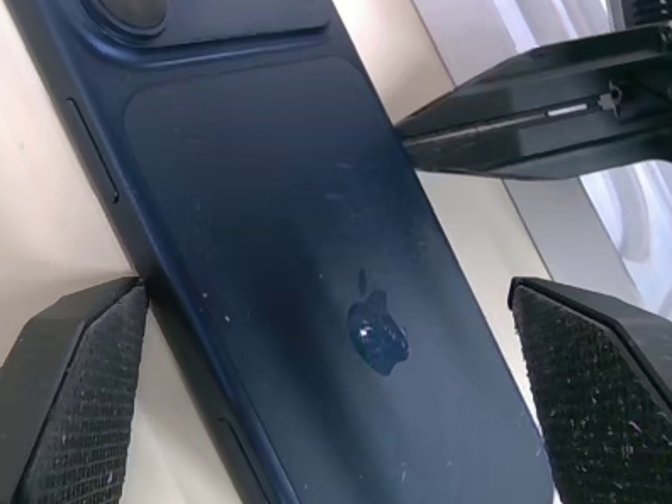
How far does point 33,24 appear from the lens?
96 millimetres

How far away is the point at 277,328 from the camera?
0.109 metres

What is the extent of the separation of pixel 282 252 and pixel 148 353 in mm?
30

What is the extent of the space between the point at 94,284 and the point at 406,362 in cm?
6.3

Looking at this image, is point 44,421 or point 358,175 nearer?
point 44,421

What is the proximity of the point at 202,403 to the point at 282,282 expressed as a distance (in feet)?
0.083

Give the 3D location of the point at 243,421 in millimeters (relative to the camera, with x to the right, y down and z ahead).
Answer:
(-14, 25, 98)

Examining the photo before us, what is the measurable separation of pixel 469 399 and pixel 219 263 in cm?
6.7

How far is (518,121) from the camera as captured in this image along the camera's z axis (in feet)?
0.494

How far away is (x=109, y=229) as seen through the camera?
0.101 meters

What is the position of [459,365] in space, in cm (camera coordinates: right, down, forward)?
(2.6, 2.4, 14.4)

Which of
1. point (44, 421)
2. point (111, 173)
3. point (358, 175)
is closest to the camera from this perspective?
point (44, 421)

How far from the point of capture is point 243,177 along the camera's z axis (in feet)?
0.382

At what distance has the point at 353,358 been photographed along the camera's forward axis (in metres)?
0.123

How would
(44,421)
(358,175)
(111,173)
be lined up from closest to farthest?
1. (44,421)
2. (111,173)
3. (358,175)

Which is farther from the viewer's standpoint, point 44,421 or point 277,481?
point 277,481

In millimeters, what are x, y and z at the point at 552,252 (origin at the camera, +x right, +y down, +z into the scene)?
(67, 0, 215)

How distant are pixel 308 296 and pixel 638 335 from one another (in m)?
0.057

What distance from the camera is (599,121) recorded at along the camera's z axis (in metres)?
0.154

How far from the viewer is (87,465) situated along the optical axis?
7.2cm

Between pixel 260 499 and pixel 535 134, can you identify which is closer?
pixel 260 499

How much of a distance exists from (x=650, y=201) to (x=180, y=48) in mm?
222

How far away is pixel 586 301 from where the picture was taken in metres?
0.087
